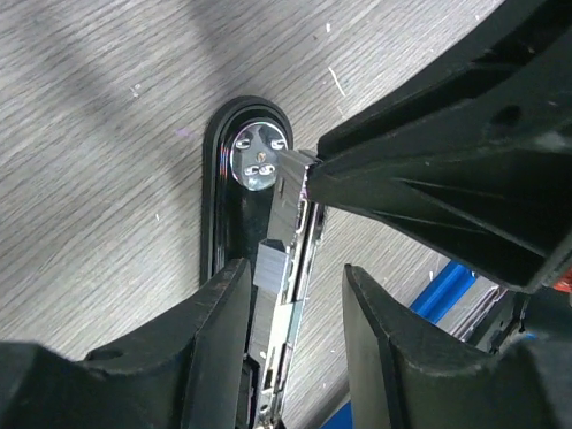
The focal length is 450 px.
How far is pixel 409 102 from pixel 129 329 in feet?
0.453

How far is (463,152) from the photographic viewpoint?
103 millimetres

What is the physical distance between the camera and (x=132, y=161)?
166mm

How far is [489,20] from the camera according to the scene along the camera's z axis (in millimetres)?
117

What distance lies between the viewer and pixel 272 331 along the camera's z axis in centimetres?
18.3

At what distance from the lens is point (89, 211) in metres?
0.161

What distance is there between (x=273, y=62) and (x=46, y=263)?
0.385 feet

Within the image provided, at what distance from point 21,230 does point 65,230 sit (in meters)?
0.013

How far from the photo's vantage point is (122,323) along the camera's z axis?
0.181 metres

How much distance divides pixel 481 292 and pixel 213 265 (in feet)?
0.825

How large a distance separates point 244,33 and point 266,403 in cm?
15.7

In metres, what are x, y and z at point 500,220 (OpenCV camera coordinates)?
(0.059, 0.002, 0.123)

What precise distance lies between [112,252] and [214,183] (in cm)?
4.7

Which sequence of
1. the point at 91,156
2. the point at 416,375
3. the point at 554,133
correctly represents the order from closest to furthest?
the point at 416,375 < the point at 554,133 < the point at 91,156

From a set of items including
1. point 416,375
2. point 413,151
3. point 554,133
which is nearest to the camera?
point 416,375

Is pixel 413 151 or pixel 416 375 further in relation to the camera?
pixel 413 151

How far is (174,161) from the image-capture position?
17.6cm

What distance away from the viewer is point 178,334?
84 mm

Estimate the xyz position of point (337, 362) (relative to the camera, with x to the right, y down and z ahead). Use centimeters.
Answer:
(3.2, 9.3, 28.0)

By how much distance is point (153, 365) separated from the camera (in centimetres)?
6.2

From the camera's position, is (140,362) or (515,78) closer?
(140,362)

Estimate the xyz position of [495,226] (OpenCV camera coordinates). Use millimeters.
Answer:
(58, 3, 123)
